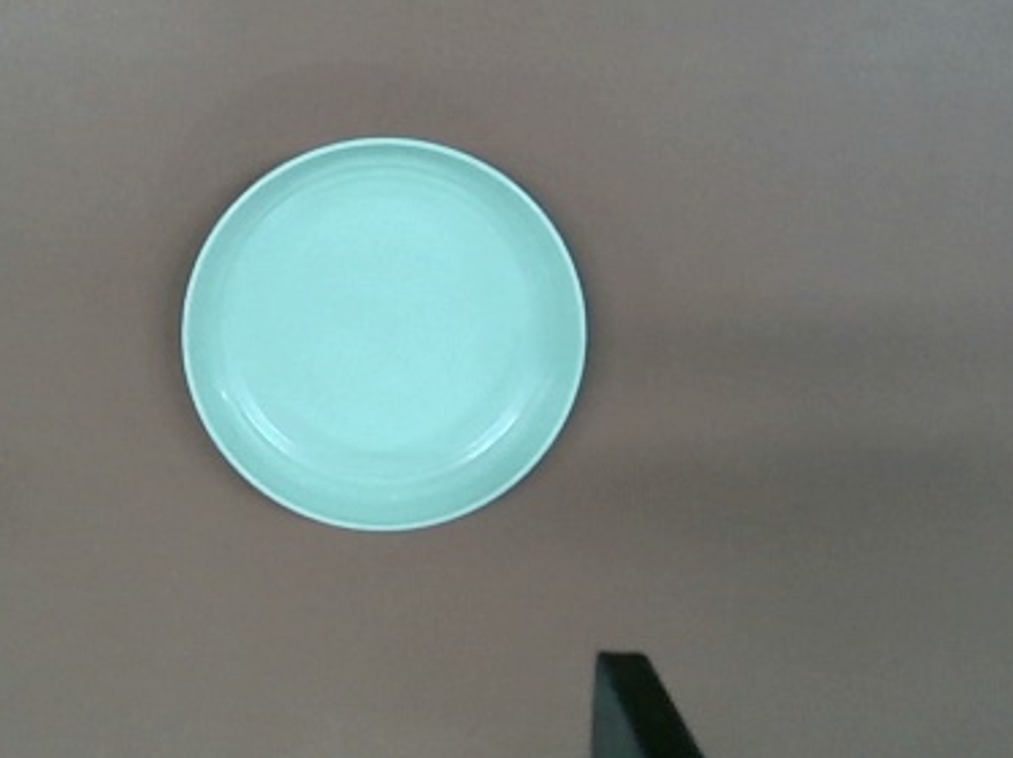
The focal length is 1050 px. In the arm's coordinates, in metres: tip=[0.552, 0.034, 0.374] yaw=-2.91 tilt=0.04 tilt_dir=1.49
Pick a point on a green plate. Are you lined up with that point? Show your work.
Green plate: at (383, 337)
Going straight down, the gripper lands at: (345, 297)
Error right in the picture ≈ 0.020 m
Error up in the picture ≈ -0.021 m
Picture right, in the arm's axes = (cos(yaw), sin(yaw)) = (cos(-2.91), sin(-2.91)) = (-0.973, -0.230)
Picture up, in the arm's axes = (-sin(yaw), cos(yaw)) = (0.230, -0.973)
Move = error right × picture right + error up × picture up = 0.020 × (-0.973, -0.230) + (-0.021) × (0.230, -0.973) = (-0.024, 0.016) m
New position = tip + move = (0.552, 0.034) + (-0.024, 0.016) = (0.528, 0.050) m
Distance to move = √((-0.024)² + 0.016²) = 0.029 m
Lined up (within 0.02 m)? 0.029 ≥ 0.02, so no
